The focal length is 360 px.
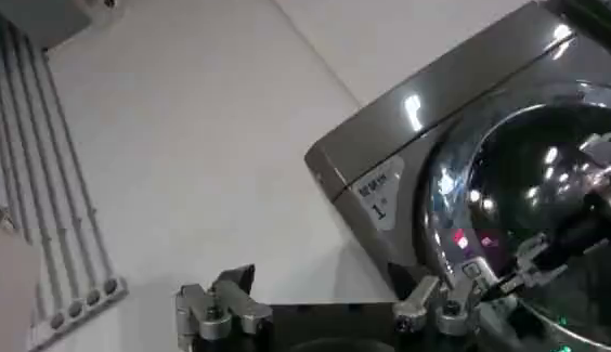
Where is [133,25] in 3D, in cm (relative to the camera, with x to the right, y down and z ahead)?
(-115.3, -100.9, 243.6)

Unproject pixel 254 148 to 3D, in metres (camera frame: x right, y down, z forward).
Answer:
(-0.256, -0.134, 1.793)

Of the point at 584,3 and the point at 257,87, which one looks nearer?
the point at 584,3

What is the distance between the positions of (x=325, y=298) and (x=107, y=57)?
2097mm

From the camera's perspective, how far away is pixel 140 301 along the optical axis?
1.616 m

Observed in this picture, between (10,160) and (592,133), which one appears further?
(10,160)

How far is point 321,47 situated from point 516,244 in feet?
5.137

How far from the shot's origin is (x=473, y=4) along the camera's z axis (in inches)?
71.57

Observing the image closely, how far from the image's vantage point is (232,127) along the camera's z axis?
1.886 m

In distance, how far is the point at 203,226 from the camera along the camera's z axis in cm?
168.9

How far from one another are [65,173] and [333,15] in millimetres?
1759

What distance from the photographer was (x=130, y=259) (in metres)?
1.715

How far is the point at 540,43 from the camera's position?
0.796 m

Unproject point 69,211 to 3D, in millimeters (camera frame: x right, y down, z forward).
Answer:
(-1274, 194, 1924)

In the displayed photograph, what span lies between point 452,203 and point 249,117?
4.592ft

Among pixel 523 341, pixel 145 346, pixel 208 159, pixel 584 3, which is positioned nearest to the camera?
pixel 523 341

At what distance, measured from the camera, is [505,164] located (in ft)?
2.308

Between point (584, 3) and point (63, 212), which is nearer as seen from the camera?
point (584, 3)

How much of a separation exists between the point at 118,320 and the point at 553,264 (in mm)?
1735

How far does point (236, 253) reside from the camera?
158.7cm

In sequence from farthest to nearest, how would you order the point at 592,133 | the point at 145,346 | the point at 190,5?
the point at 190,5
the point at 145,346
the point at 592,133

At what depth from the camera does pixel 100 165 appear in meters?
2.006

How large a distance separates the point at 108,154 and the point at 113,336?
983 mm
